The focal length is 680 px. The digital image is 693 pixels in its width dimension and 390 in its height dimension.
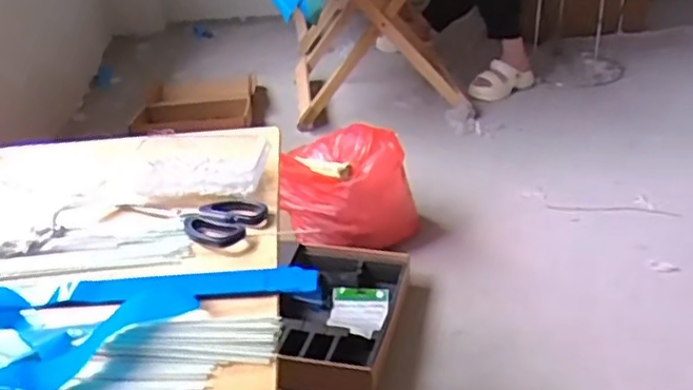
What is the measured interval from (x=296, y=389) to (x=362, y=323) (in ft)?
0.642

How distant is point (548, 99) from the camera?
2209 millimetres

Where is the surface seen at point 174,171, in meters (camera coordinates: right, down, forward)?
(-0.229, -0.031, 0.909)

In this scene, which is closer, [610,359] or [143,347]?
[143,347]

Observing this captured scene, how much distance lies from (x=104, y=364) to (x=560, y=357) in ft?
3.164

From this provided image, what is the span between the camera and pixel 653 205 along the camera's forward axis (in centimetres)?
167.2

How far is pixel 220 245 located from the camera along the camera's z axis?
0.783m

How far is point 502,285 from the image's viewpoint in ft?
5.022

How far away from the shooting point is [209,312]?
68.9 centimetres

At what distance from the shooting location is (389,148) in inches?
58.56

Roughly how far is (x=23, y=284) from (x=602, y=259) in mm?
1212

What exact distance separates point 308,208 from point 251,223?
0.695 metres

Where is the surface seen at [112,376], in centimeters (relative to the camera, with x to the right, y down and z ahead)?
(-21.4, 16.6, 62.5)

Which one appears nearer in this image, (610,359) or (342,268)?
(610,359)

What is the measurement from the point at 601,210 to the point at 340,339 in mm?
809

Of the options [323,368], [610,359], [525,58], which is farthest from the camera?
[525,58]

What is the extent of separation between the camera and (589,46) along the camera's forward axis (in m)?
2.498

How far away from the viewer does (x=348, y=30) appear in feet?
8.556

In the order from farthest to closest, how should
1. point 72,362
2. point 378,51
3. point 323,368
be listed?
point 378,51 > point 323,368 > point 72,362

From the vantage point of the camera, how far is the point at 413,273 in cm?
150.8

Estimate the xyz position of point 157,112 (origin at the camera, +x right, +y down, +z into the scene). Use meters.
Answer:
(-0.603, -0.264, 2.185)

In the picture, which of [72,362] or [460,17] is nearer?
[72,362]

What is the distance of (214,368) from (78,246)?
0.874 feet
